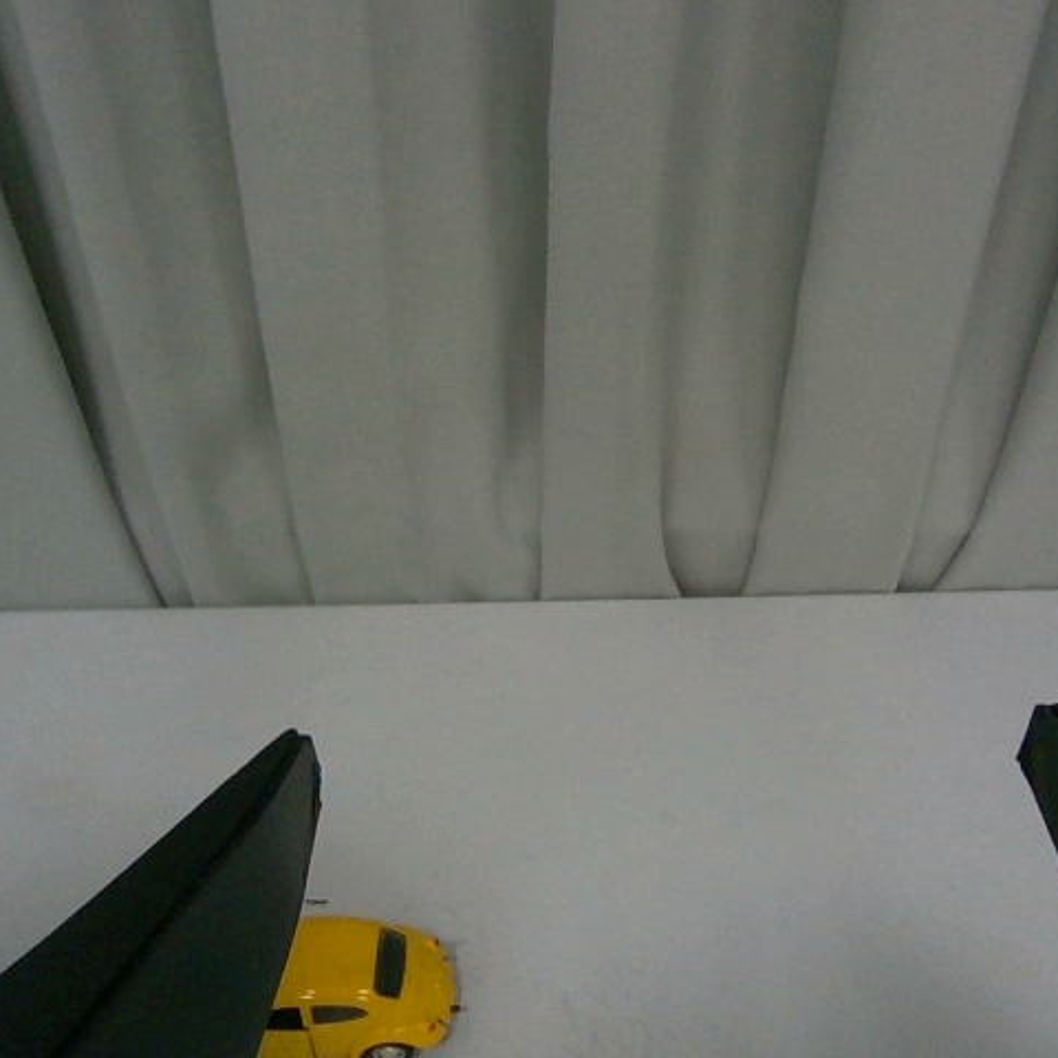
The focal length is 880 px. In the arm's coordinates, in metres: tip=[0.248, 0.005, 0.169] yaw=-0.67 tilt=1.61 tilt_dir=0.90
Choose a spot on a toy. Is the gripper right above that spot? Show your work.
Toy: pixel (360, 988)
Where the gripper would land: below the picture
Gap right in the picture ≈ -0.084 m
Gap up in the picture ≈ 0.120 m
Picture right, in the arm's axes = (cos(yaw), sin(yaw)) = (cos(-0.67), sin(-0.67)) = (0.784, -0.621)
Picture up, in the arm's axes = (-sin(yaw), cos(yaw)) = (0.621, 0.784)
Move = gap right × picture right + gap up × picture up = -0.084 × (0.784, -0.621) + 0.120 × (0.621, 0.784) = (0.009, 0.146) m
New position = tip + move = (0.248, 0.005) + (0.009, 0.146) = (0.257, 0.151) m
Length of the move = √(0.009² + 0.146²) = 0.146 m
Lined up (within 0.02 m)? 0.146 ≥ 0.02, so no
